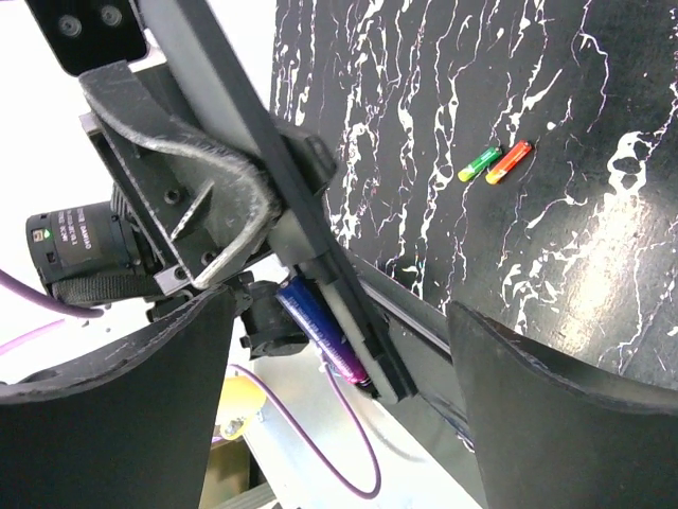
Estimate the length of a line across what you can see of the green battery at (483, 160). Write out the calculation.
Actual size ≈ 4.3 cm
Opposite edges: (460, 179), (499, 148)
Apparent size = √((499 - 460)² + (179 - 148)²) = 50 px
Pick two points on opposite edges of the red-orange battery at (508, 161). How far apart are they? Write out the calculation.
Actual size ≈ 4.3 cm
Opposite edges: (488, 182), (528, 142)
Apparent size = √((528 - 488)² + (182 - 142)²) = 57 px
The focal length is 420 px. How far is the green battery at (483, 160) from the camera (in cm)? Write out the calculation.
Depth = focal length × actual size / apparent size = 420 × 4.3 / 50 = 36.1 cm
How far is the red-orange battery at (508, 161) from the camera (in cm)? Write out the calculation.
Depth = focal length × actual size / apparent size = 420 × 4.3 / 57 = 31.7 cm
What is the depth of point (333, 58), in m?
0.518
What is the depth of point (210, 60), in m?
0.114
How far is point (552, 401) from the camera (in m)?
0.076
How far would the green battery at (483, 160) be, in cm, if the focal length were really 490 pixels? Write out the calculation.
Depth = focal length × actual size / apparent size = 490 × 4.3 / 50 = 42.1 cm
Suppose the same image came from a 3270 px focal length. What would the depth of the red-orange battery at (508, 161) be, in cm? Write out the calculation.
Depth = focal length × actual size / apparent size = 3270 × 4.3 / 57 = 246.7 cm
